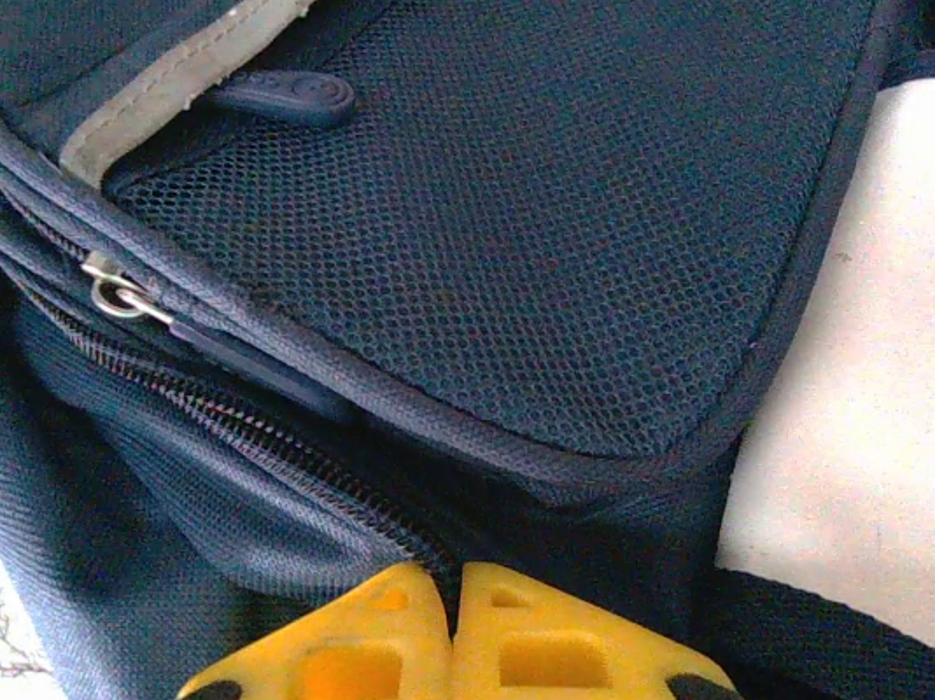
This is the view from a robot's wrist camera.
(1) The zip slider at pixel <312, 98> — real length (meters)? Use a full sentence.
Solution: The true length of the zip slider at pixel <312, 98>, not its pixel size, is 0.021m.
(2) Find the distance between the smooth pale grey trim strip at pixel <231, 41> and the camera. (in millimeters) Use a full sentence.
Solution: The depth of the smooth pale grey trim strip at pixel <231, 41> is 111mm.
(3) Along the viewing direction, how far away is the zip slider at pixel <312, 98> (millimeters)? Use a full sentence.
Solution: The camera sees the zip slider at pixel <312, 98> at a depth of 108mm.
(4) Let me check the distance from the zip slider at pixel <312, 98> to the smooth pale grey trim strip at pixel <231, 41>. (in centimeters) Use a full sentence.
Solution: Taking depth into account, the zip slider at pixel <312, 98> and the smooth pale grey trim strip at pixel <231, 41> are 1.8cm apart.
